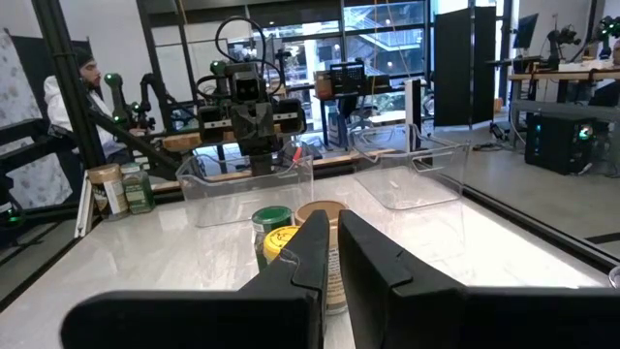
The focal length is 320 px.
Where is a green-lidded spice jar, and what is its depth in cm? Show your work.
Position in the image: (137, 183)
Opposite edges: (131, 163), (143, 212)
Apparent span = √((143 - 131)² + (212 - 163)²) = 50 px
Physical span ≈ 10.9 cm
Distance = focal length · physical span / apparent span = 320 · 10.9 / 50 = 69.8 cm
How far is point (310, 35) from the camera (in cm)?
346.8
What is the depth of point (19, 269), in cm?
51.4
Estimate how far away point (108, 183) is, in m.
0.648
